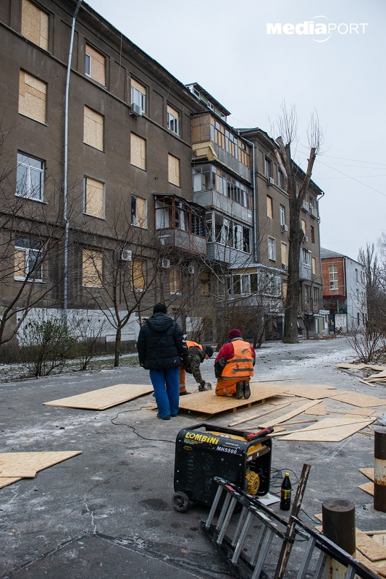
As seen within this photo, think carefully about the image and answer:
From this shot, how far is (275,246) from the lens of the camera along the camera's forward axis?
40.8m

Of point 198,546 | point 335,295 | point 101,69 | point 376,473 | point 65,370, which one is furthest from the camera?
point 335,295

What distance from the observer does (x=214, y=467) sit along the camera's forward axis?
367 centimetres

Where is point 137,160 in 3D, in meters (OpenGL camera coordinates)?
(-3.24, 7.60, -26.22)

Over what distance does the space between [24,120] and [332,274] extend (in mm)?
52385

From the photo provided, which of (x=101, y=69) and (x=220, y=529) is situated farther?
(x=101, y=69)

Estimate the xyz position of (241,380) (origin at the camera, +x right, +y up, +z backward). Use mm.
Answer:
(876, -1641, -8055)

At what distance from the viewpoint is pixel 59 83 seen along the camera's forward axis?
21250 mm

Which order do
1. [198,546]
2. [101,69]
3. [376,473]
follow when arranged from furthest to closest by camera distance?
[101,69], [376,473], [198,546]

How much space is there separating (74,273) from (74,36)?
39.4ft

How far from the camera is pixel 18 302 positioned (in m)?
18.5

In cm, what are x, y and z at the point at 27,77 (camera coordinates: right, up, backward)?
(-740, 945, -1991)

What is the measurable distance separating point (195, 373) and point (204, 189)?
2377 centimetres

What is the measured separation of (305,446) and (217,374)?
2.80 m

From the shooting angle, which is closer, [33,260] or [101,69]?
[33,260]

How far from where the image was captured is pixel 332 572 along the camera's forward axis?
245 centimetres

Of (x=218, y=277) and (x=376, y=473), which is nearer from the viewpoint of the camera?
(x=376, y=473)

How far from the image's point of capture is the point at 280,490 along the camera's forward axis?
160 inches

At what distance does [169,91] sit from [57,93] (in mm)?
9853

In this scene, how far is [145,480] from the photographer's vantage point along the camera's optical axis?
4426 millimetres

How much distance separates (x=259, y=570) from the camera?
2648mm

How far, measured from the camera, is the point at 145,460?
5.03 meters

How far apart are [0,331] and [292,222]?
21573mm
